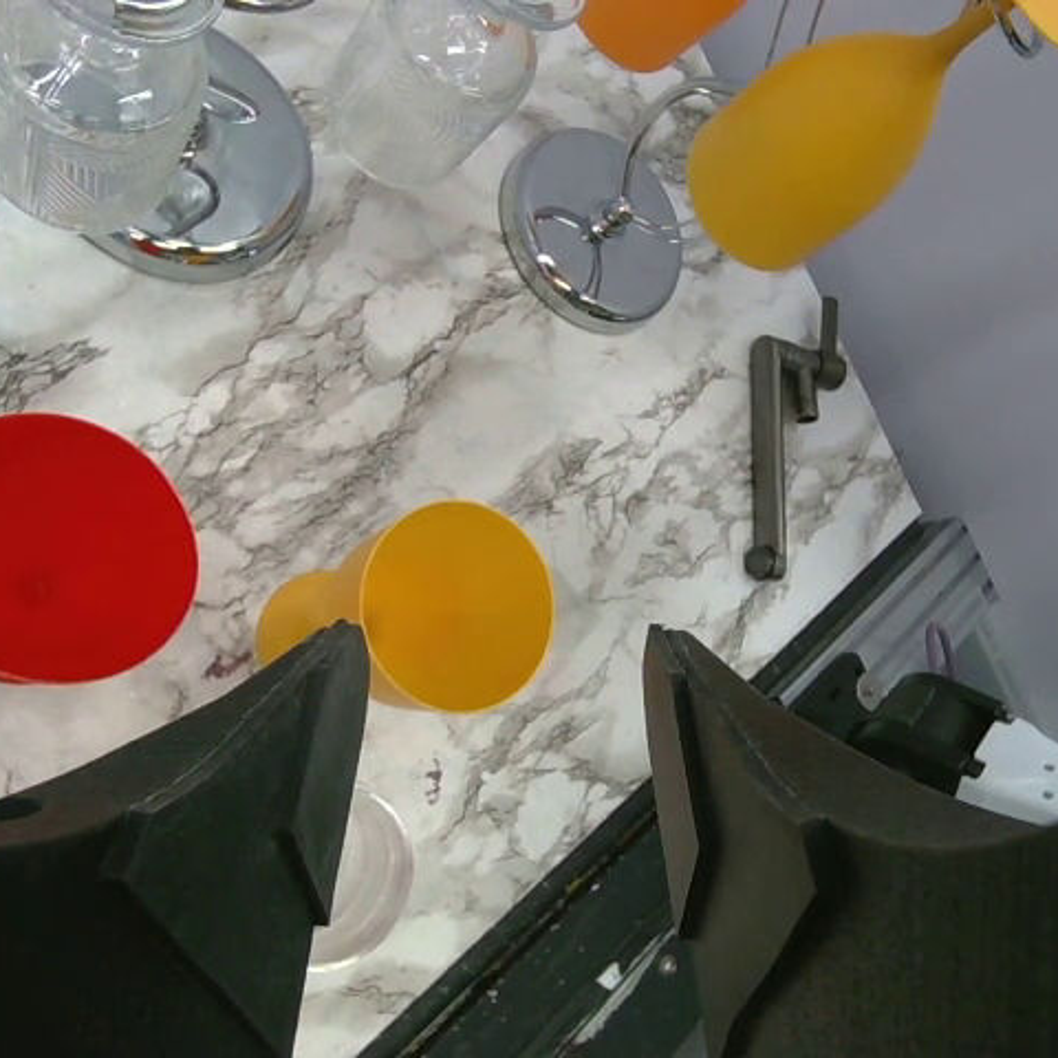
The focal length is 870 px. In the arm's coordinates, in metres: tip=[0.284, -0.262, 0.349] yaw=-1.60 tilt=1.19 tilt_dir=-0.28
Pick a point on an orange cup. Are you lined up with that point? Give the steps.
Orange cup: at (450, 594)
Going straight down, the gripper lands at: (164, 717)
Offset right in the picture ≈ 0.097 m
Offset up in the picture ≈ 0.054 m
Picture right, in the arm's axes = (cos(yaw), sin(yaw)) = (cos(-1.60), sin(-1.60)) = (-0.029, -1.000)
Picture up, in the arm's axes = (-sin(yaw), cos(yaw)) = (1.000, -0.029)
Move = offset right * picture right + offset up * picture up = 0.097 * (-0.029, -1.000) + 0.054 * (1.000, -0.029) = (0.051, -0.099) m
New position = tip + move = (0.284, -0.262) + (0.051, -0.099) = (0.335, -0.361) m
Length of the move = sqrt(0.051^2 + (-0.099)^2) = 0.111 m
Lined up (within 0.02 m)? 0.111 >= 0.02, so no
